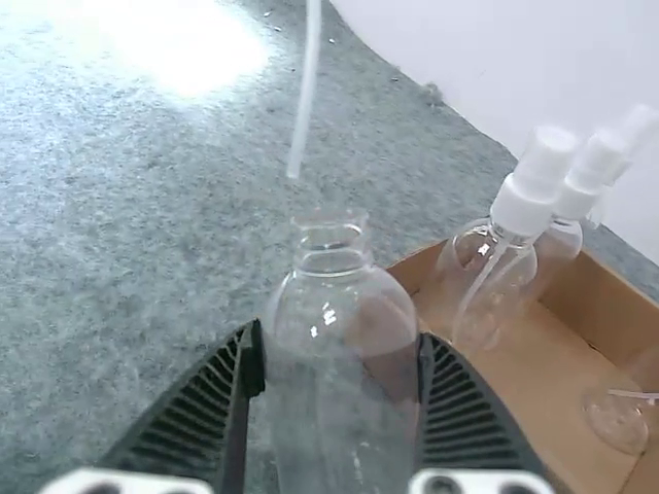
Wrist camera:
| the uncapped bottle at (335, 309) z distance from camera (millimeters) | 128 |
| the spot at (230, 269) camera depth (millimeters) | 279 |
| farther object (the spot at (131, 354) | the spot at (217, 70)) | spot at (217, 70) |
